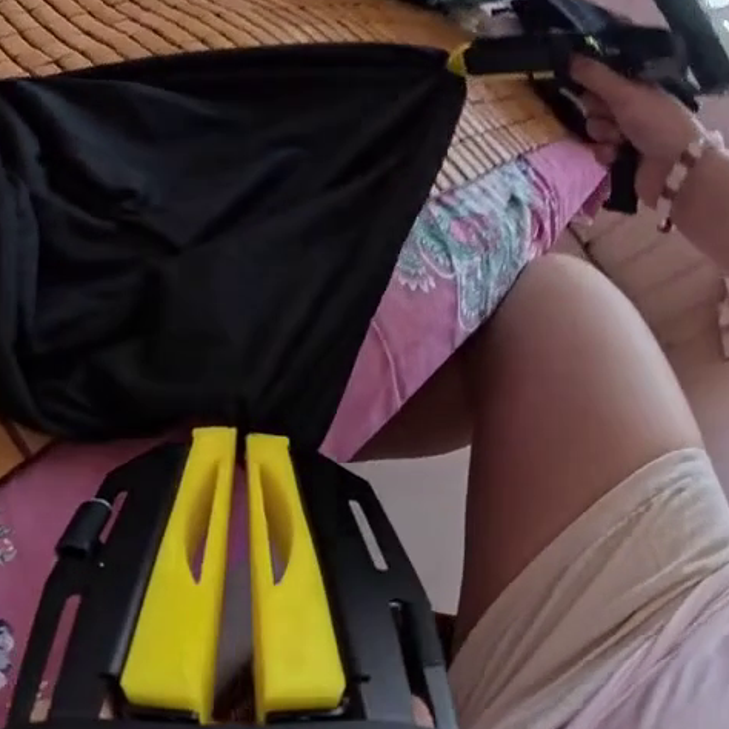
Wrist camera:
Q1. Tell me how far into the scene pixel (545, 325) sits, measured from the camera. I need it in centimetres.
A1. 41.3 cm.

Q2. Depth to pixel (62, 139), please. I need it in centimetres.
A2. 22.2 cm.

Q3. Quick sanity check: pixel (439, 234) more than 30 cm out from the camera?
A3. Yes.

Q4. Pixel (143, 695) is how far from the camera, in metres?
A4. 0.047 m.

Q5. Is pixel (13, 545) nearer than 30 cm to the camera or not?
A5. Yes.

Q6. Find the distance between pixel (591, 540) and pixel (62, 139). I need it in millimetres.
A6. 436 mm.

